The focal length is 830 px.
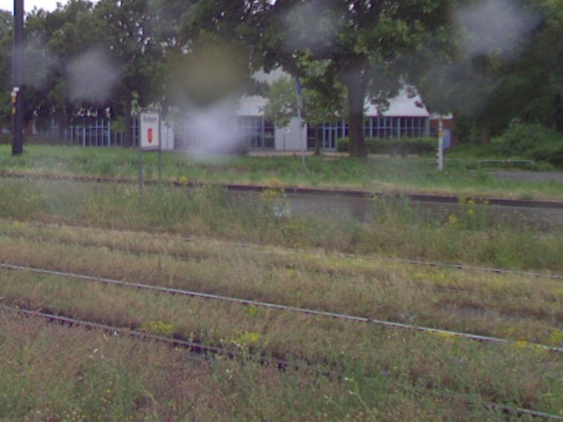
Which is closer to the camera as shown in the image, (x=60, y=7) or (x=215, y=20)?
(x=215, y=20)

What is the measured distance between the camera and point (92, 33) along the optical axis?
42053 millimetres

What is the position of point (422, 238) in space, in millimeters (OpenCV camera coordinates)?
(1559, 279, 10517)

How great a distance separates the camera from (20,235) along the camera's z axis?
1083cm

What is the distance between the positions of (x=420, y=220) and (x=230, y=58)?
67.6ft

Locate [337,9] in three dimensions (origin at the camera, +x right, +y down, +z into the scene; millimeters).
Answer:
(1842, -6666, 29109)

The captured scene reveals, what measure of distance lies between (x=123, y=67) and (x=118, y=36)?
1.64 m

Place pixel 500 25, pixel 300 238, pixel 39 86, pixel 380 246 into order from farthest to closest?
1. pixel 39 86
2. pixel 500 25
3. pixel 300 238
4. pixel 380 246

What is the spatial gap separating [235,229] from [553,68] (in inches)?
1855

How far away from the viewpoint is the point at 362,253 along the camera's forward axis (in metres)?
10.3

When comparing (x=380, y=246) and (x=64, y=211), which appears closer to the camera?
(x=380, y=246)

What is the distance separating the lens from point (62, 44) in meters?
43.6

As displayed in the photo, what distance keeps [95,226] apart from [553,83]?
1714 inches

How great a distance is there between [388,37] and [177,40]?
1462 centimetres

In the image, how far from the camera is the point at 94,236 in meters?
11.0

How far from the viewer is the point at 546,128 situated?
53379 millimetres

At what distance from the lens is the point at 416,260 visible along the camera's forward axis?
9.67m

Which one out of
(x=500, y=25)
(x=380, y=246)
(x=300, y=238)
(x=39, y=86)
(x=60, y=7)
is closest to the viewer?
(x=380, y=246)

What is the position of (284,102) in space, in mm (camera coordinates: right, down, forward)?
(221, -9369, 75708)

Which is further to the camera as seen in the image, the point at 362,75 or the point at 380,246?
the point at 362,75

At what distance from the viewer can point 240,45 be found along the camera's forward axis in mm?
30827

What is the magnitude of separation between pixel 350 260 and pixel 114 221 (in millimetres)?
4177

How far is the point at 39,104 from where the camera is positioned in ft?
165
